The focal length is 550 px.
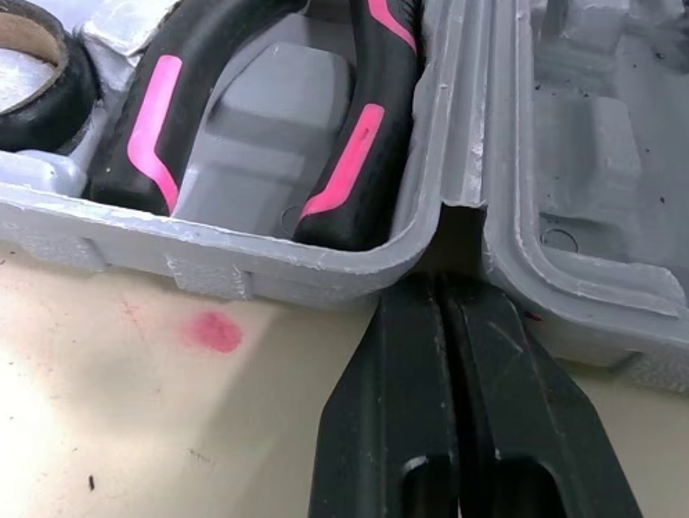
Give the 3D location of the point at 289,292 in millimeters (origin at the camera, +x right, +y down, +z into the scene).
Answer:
(-9, 5, 90)

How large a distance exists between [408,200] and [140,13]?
7.1 centimetres

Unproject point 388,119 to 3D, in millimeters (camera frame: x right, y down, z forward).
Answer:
(8, -26, 100)

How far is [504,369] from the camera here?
0.07m

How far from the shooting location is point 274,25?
132 mm

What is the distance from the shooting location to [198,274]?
0.293ft

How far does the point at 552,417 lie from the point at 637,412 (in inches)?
1.74

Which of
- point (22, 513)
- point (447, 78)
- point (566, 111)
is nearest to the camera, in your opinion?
point (22, 513)

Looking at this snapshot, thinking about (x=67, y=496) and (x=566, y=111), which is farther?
(x=566, y=111)

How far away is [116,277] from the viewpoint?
0.339ft

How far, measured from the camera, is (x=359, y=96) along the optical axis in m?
0.11

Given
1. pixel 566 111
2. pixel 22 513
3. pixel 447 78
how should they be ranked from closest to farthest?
pixel 22 513, pixel 447 78, pixel 566 111

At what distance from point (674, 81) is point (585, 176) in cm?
5.4

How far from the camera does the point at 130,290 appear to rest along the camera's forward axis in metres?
0.10

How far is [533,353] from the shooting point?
71 mm

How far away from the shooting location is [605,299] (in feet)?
0.26

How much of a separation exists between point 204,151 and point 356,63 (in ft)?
0.12

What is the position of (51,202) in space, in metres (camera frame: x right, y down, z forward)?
(-0.042, -0.008, 0.081)

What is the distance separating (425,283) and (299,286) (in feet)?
0.07

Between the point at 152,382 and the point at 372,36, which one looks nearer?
the point at 152,382

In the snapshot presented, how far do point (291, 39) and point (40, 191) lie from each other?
0.07 m

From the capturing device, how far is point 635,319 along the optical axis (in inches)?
3.11
